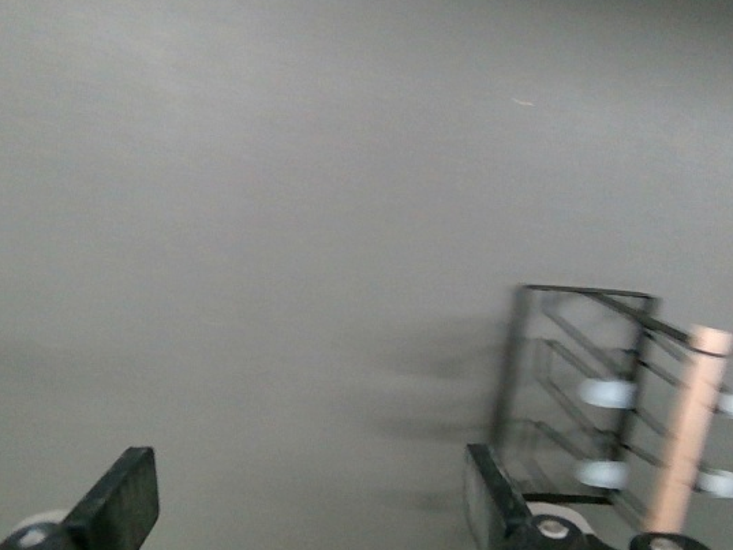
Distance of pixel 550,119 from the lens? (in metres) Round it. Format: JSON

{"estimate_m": 0.50}

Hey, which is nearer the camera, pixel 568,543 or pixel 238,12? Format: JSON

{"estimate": "pixel 568,543"}

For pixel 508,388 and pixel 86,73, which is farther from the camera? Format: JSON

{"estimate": "pixel 508,388"}

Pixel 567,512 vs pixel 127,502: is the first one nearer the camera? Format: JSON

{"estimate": false}

